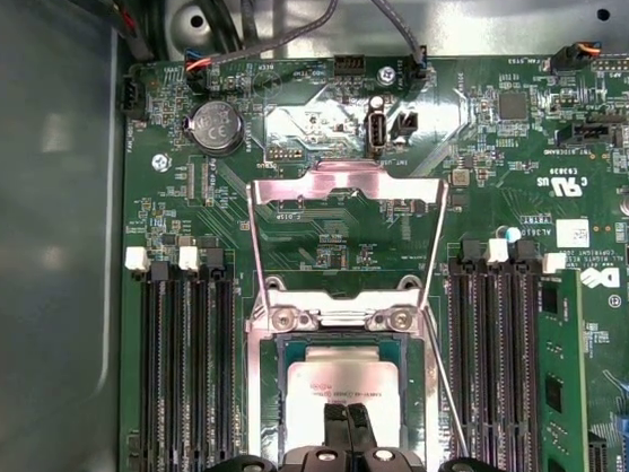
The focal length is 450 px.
Query: Depth-wise, how much farther is the spot at pixel <290, 16> than the cpu near <348, 383>?
Result: approximately 1.2 in
Query: I'd like the distance from the camera to the spot at pixel <446, 147>.
Result: approximately 7.2 in
Query: depth from camera for the spot at pixel <175, 173>
Result: approximately 7.3 in
Query: Give the depth of the spot at pixel <507, 317> relative to the camera.
Result: approximately 6.9 in
Query: Could you estimate how far the spot at pixel <472, 428> is from the camera?
Result: approximately 6.9 in
Query: Camera-to-spot at pixel <132, 33> range?
Result: approximately 6.8 in
Query: Please report the distance between the lens and the spot at pixel <177, 210>.
Result: approximately 7.3 in
